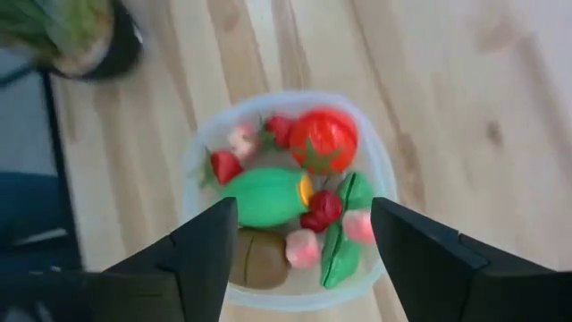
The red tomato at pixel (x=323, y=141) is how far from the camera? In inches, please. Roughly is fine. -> 8
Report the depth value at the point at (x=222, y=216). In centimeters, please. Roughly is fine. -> 9
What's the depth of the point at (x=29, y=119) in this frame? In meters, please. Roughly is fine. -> 0.37
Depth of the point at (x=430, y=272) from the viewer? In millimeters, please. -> 73
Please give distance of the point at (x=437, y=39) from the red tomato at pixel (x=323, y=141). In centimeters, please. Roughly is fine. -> 14
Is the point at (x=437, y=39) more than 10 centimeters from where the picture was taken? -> Yep.
